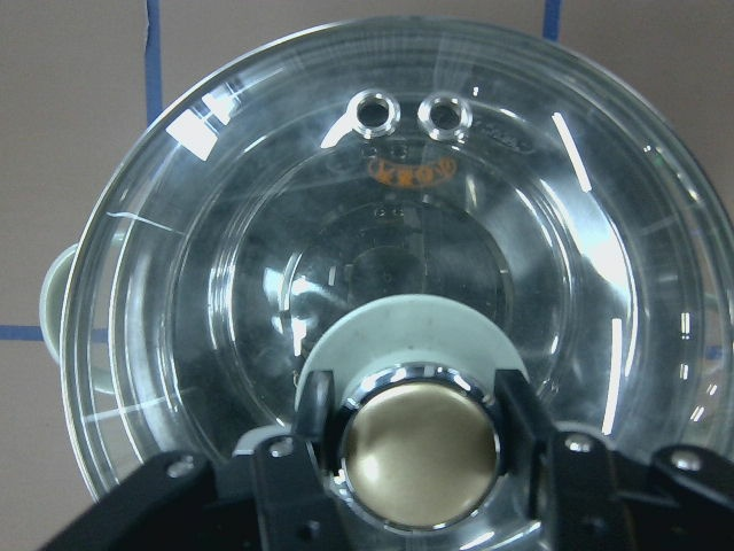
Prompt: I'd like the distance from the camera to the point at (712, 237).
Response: ~18 centimetres

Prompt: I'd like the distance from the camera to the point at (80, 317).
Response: ~19 centimetres

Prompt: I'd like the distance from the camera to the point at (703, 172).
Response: ~18 centimetres

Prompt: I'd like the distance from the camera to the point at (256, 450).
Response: ~11 centimetres

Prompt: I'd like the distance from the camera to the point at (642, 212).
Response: ~19 centimetres

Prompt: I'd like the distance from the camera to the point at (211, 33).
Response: ~32 centimetres

